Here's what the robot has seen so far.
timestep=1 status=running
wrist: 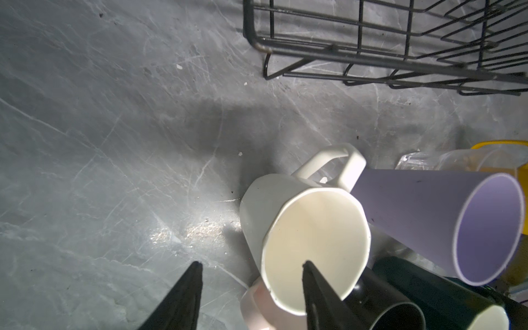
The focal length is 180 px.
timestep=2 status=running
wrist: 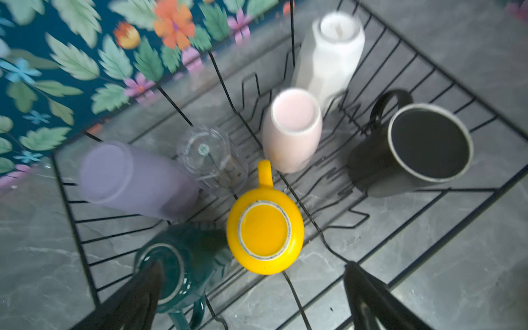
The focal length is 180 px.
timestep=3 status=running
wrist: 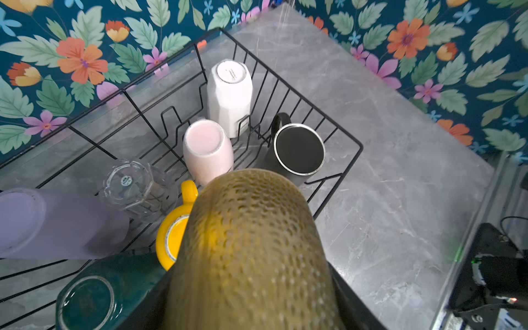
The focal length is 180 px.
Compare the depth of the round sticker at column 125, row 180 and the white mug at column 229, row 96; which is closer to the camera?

round sticker

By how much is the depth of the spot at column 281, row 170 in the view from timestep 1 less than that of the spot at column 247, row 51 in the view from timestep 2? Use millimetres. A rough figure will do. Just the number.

163

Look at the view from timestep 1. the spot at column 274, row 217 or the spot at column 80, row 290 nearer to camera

spot at column 274, row 217

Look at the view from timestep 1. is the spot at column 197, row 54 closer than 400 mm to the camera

yes

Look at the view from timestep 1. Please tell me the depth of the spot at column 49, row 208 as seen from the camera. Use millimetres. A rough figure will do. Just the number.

171

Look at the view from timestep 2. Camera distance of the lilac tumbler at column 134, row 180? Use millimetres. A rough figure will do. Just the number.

180

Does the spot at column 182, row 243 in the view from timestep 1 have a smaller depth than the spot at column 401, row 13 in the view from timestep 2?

yes

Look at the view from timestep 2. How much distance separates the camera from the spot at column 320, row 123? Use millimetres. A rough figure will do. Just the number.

202

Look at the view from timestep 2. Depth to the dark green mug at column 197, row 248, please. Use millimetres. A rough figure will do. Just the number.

181

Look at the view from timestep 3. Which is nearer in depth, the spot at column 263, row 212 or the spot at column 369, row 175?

spot at column 263, row 212

